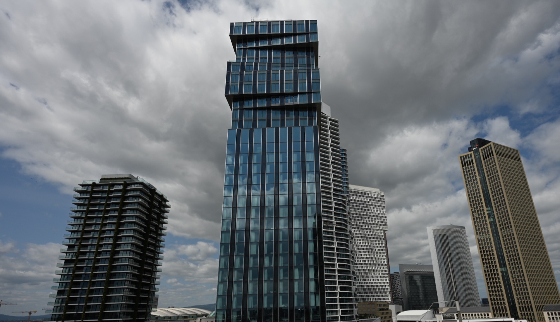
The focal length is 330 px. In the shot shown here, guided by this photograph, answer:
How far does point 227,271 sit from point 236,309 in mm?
8636

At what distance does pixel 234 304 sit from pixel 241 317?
3.30m

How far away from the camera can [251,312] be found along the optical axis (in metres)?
76.4

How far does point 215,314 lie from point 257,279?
1217 cm

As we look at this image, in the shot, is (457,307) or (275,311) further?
(275,311)

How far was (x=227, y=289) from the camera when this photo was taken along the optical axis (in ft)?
257

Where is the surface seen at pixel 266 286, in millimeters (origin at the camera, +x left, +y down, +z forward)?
(3153, 29561, 78625)

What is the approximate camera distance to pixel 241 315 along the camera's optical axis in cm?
7612

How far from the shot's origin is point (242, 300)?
3046 inches

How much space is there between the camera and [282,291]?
7825cm

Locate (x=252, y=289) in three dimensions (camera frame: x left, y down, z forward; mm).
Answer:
(6508, 30172, 78312)

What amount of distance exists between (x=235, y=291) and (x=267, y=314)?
904 cm

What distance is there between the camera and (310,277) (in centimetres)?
7938

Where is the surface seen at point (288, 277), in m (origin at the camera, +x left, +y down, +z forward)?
(-1.99, 27.72, 79.62)

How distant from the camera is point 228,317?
75875 mm

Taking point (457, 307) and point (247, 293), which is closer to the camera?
point (457, 307)

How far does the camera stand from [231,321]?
7569 cm

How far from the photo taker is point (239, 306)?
76.9m

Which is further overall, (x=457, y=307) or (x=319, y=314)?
(x=319, y=314)

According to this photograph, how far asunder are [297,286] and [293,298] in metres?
2.85

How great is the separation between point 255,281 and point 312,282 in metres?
13.5
